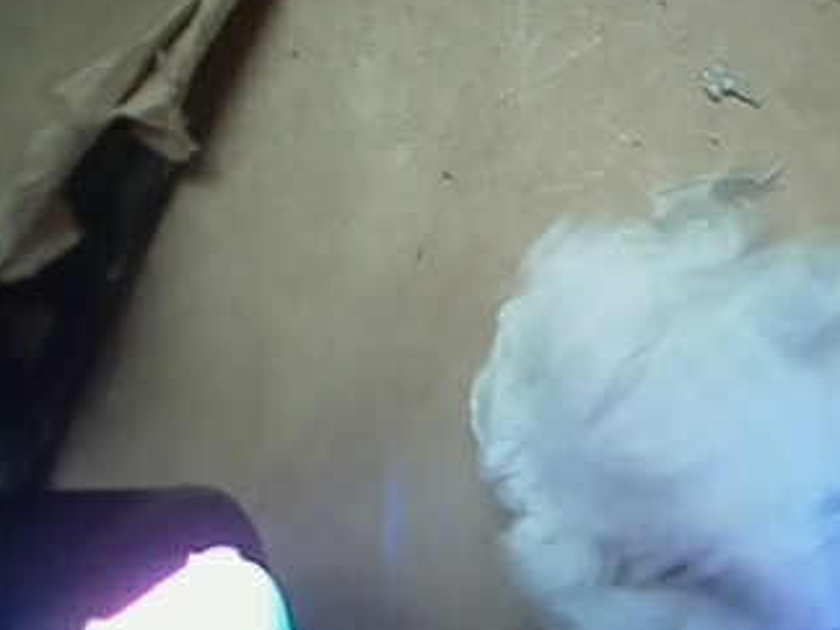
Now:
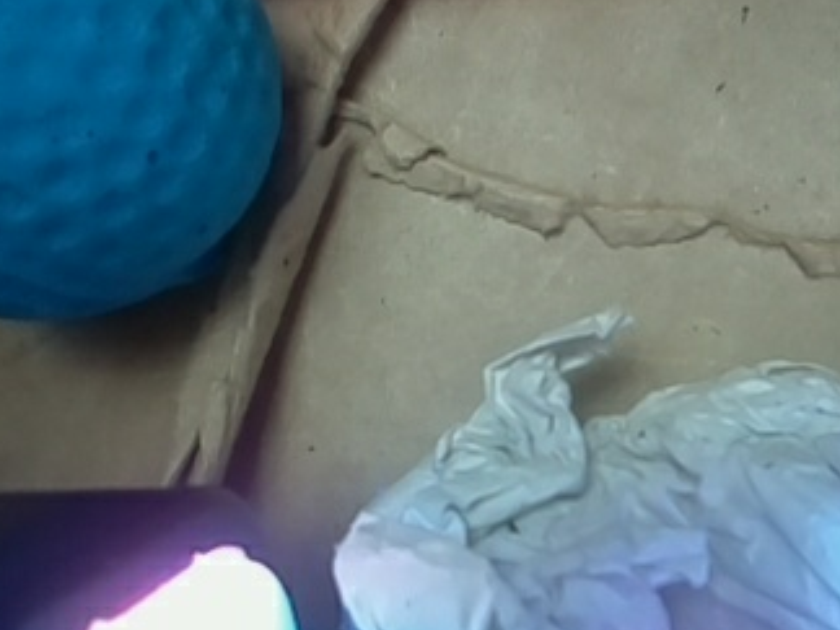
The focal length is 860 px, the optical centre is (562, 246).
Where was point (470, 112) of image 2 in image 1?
out of view
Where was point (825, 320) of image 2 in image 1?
[760, 2]
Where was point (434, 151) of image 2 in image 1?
out of view
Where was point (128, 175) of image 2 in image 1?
out of view
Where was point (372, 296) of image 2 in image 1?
out of view
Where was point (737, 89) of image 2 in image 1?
out of view
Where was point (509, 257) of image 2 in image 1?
out of view
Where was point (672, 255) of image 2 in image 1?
out of view
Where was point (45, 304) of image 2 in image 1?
out of view
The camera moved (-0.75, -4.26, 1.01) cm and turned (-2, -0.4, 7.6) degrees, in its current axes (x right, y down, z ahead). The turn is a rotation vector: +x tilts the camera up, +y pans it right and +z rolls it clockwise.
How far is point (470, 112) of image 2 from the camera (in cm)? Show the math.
Same point in image 1: out of view, so can't triangulate
Depth by eye ~ 9.3 cm
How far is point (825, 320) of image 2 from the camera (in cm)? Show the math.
Same point in image 1: (760, 2)
Lens distortion: small
With the camera's turn undone = (760, 2) rotated by (2, 0.4, -7.6) degrees = (732, -56)
Disparity in y = -56 - 320 = -376 px
Pixels from centre = -56 - 246 = -302 px
Depth = (focal length * move down - pixels from centre * move ahead) / disparity = (860 * (-4.26) - (-302) * 1.01) / (-376) = (-3663.6 - (-305.02)) / (-376) = -3358.58 / (-376) = 8.9 cm
